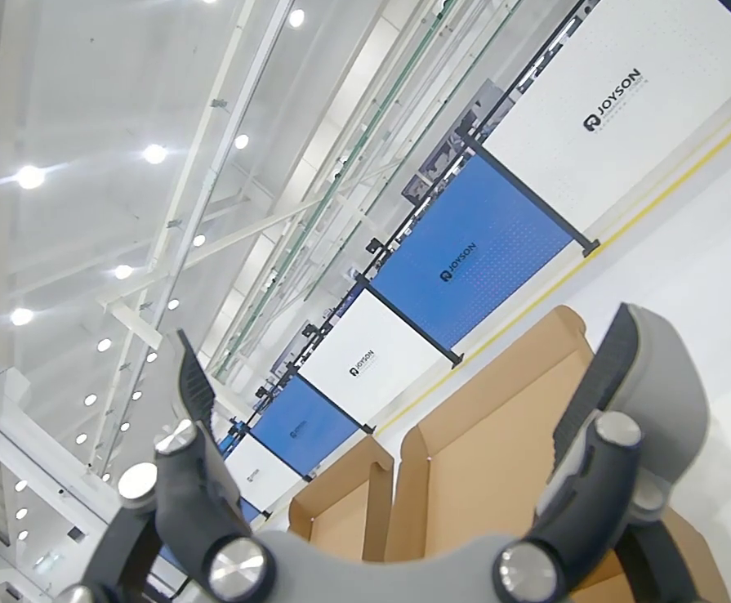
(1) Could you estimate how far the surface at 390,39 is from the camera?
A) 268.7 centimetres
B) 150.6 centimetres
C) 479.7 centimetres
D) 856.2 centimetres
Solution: C) 479.7 centimetres
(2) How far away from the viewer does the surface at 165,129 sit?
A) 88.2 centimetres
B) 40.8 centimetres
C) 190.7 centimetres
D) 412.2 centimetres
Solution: D) 412.2 centimetres
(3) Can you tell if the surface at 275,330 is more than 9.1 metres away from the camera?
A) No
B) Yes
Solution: A) No
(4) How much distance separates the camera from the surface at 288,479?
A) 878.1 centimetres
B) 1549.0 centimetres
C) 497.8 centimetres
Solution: C) 497.8 centimetres
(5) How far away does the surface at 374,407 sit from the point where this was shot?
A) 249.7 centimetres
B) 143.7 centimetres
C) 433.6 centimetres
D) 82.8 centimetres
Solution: C) 433.6 centimetres
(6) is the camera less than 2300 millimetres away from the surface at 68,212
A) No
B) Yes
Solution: A) No
